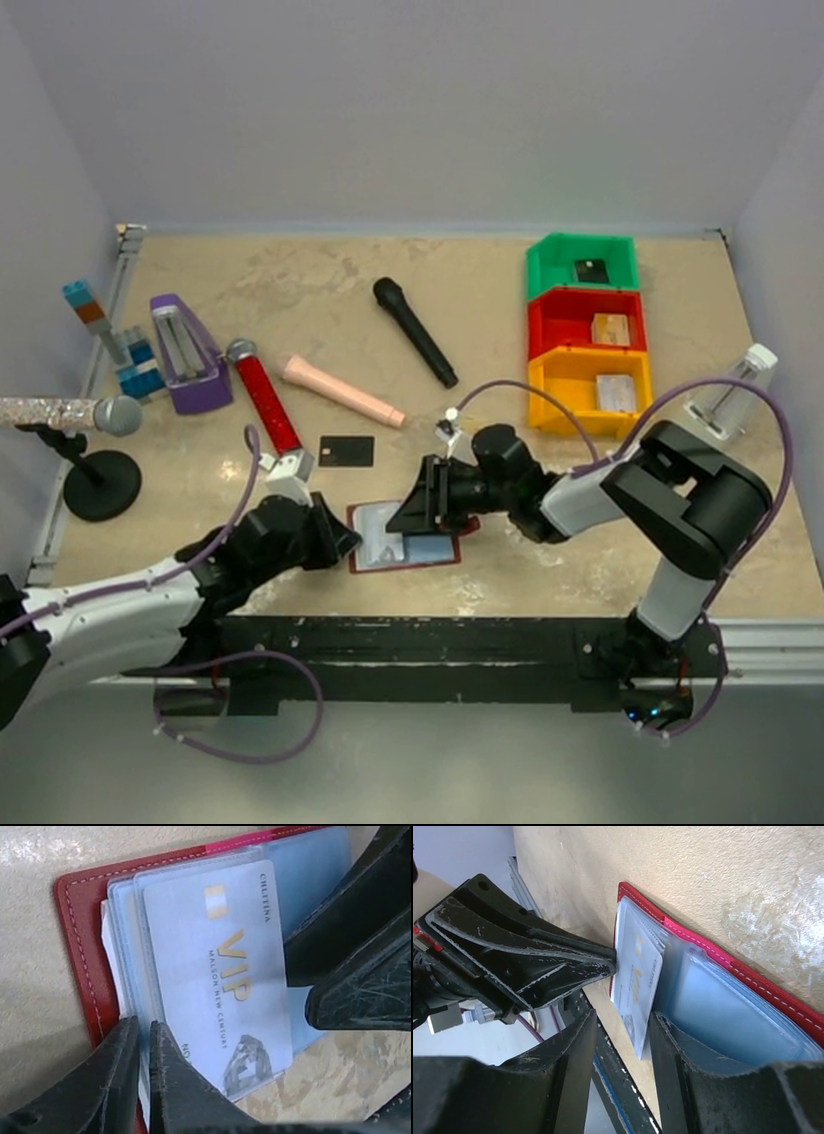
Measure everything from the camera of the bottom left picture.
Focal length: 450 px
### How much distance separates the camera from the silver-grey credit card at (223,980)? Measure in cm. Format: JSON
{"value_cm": 16.3}

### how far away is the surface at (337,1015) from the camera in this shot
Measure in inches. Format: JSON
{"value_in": 5.8}

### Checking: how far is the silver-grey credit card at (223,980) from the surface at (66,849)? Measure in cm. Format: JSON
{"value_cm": 7.0}

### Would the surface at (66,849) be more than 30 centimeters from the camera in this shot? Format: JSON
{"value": false}

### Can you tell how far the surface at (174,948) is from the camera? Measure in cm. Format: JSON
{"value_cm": 14.9}

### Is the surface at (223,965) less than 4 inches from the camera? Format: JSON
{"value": false}

